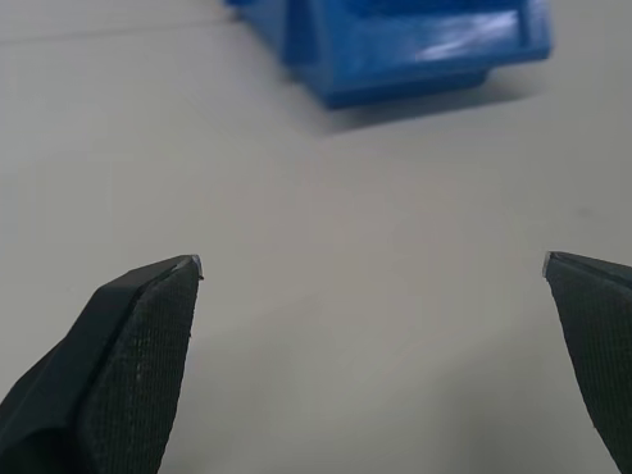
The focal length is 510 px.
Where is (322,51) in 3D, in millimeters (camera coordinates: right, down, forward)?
(3, -75, 203)

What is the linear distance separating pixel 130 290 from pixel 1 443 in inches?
1.00

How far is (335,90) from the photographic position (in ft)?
0.683

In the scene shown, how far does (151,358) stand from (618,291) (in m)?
0.072

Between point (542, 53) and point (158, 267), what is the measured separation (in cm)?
22.2

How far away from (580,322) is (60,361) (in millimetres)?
83

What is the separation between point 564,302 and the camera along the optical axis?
0.095 metres

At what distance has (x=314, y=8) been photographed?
0.652ft

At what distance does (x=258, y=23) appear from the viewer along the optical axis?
25.8cm

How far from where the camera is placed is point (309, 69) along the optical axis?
22.6cm

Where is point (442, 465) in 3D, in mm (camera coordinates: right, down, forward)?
(27, 50, 109)

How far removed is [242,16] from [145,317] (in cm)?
24.9

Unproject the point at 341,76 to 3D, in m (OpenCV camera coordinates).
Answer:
(0.010, -0.065, 0.202)

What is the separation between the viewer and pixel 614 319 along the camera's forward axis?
7.7 centimetres

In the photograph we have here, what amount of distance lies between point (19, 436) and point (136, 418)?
1.6 cm

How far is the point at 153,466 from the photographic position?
78 mm

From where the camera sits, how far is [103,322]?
70 millimetres

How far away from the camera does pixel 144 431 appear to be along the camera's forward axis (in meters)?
0.074
